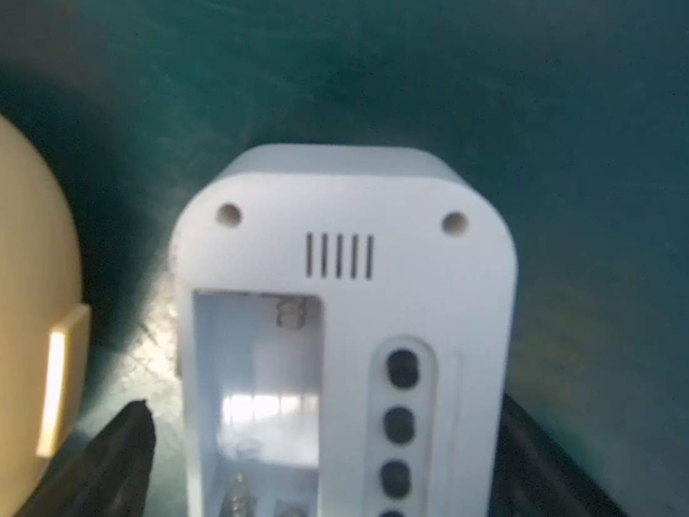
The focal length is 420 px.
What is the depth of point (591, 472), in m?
0.103
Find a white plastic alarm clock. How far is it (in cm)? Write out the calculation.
Pixel: (345, 261)
Opposite edges: (180, 365), (506, 365)
Size in pixels = 506 - 180 = 326 px
True size ~ 5.4 cm
Distance from the camera = focal length * true size / size in pixels = 420 * 5.4 / 326 = 7.0 cm
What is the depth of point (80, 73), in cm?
9.2
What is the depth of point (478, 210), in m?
0.061
